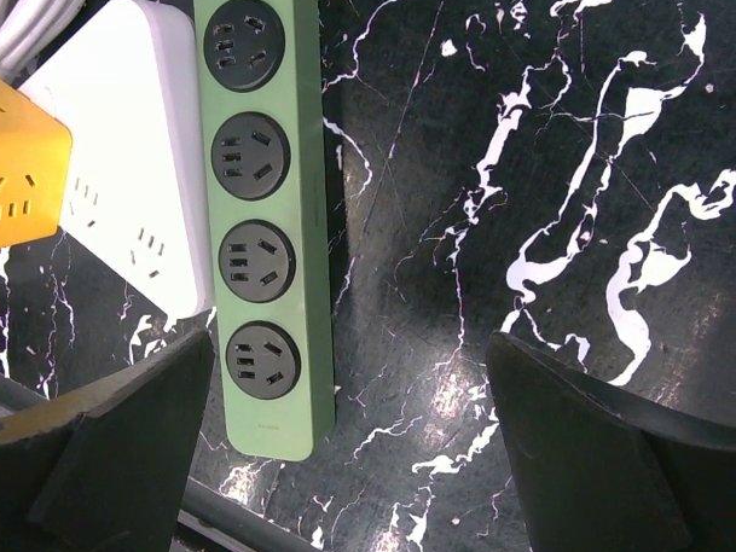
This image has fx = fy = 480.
**Pick the item nearer the photo's right edge: the yellow plug or the green power strip at pixel x=256, y=32?**
The green power strip.

**If a tool sweeps the green power strip at pixel x=256, y=32 leftward in the camera image, does the green power strip at pixel x=256, y=32 get closer to the yellow plug?**
Yes.

**Would the white power strip at pixel x=120, y=83 survive a crop that discards everything to the right of the gripper?**
Yes.

